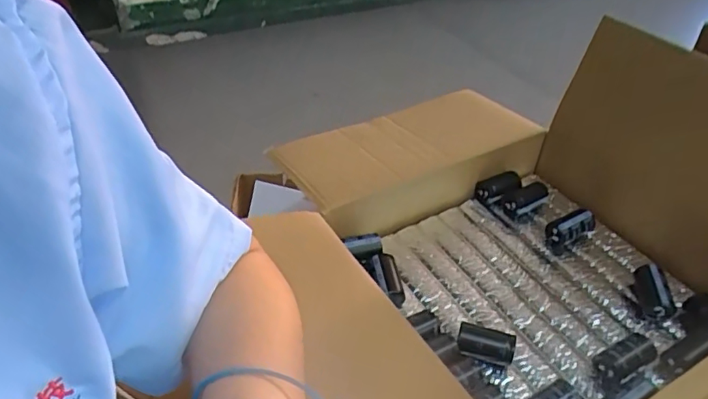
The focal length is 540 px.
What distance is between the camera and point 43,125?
0.174 meters

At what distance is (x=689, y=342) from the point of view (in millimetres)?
519

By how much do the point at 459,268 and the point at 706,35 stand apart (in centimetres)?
139.6

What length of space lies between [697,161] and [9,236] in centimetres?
62.9

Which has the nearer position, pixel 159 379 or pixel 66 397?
pixel 66 397

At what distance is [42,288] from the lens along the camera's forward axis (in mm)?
188

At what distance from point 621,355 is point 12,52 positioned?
514 mm

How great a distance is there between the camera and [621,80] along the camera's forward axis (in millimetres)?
577

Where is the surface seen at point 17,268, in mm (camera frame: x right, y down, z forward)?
(-113, 23, 181)

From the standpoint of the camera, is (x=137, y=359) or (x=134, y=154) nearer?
(x=134, y=154)

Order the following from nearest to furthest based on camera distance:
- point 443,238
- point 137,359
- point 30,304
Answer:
point 30,304
point 137,359
point 443,238

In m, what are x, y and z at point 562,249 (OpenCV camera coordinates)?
(0.241, 0.058, 0.626)

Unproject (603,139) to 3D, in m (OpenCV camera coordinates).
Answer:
(0.291, -0.070, 0.631)

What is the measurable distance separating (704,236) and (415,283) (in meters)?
0.335

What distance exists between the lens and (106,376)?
218 millimetres

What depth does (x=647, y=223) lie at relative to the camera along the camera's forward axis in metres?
0.661

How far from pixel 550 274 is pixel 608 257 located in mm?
82

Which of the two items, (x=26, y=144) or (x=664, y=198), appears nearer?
(x=26, y=144)

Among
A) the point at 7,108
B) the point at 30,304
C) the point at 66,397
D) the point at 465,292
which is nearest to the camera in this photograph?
the point at 7,108

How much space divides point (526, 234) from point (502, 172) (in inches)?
3.67

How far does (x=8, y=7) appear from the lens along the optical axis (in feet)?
0.624

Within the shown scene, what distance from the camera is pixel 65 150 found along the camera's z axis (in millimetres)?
182

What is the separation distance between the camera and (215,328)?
0.285 meters
